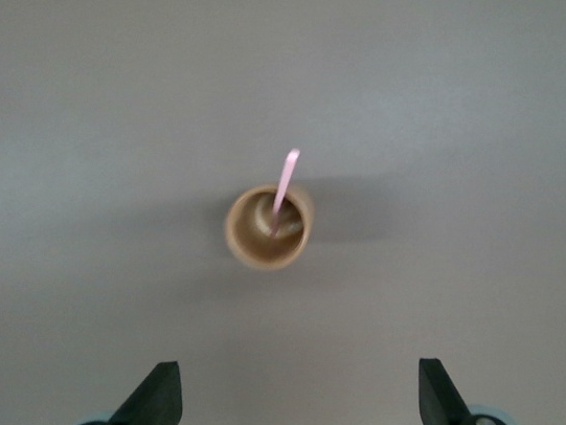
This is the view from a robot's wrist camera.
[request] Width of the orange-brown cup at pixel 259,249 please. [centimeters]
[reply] 8.4 cm, roughly.
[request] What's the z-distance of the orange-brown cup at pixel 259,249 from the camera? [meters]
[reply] That's 0.449 m.
